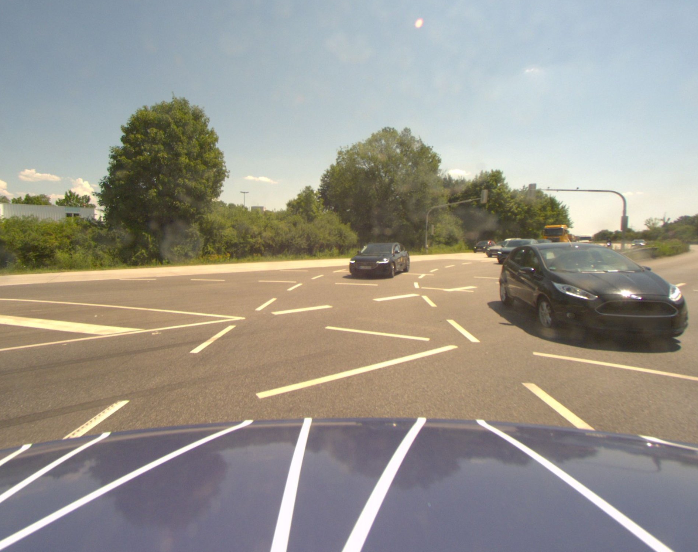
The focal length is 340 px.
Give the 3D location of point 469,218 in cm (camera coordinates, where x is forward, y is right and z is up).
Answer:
(5548, 1865, 918)

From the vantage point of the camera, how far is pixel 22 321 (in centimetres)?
677

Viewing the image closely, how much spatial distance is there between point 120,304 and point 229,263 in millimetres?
15841

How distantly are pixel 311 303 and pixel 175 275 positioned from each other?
400 inches

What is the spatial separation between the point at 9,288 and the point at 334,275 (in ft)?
42.4

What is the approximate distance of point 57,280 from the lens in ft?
45.2

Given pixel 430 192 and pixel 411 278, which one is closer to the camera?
pixel 411 278

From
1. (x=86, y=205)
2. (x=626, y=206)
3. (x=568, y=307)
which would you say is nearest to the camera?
(x=568, y=307)

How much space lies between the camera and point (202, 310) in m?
8.13

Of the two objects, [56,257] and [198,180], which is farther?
[198,180]

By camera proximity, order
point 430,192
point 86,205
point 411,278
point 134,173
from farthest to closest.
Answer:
point 86,205, point 430,192, point 134,173, point 411,278

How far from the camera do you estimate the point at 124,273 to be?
690 inches

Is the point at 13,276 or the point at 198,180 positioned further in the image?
the point at 198,180

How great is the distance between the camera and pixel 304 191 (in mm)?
35152

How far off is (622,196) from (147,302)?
1325 inches

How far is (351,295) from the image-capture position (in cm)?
1055

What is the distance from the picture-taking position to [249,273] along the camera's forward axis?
16668 millimetres

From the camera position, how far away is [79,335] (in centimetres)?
592

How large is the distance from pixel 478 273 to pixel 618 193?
63.7ft

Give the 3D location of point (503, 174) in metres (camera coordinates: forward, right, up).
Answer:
(54.80, 23.69, 15.93)

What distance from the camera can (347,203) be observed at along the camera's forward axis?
130 feet

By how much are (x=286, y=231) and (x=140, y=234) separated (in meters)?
12.2

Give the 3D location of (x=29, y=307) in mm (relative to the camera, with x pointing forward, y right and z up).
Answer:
(8096, -8552, -866)
